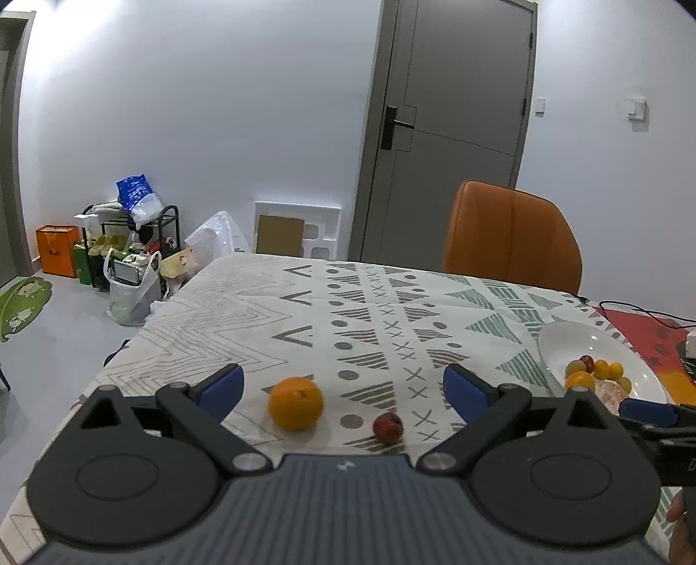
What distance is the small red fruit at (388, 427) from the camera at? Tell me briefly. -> The camera is separated from the small red fruit at (388, 427) by 0.223m.
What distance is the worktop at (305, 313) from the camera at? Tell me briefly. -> The camera is separated from the worktop at (305, 313) by 0.378m.
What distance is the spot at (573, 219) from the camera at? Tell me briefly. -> The camera is separated from the spot at (573, 219) by 1.126m.
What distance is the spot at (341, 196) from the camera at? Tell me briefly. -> The camera is separated from the spot at (341, 196) by 1.651m.
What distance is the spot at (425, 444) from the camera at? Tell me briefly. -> The camera is separated from the spot at (425, 444) by 0.231m.
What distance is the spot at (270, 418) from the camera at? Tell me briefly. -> The camera is separated from the spot at (270, 418) by 0.235m.
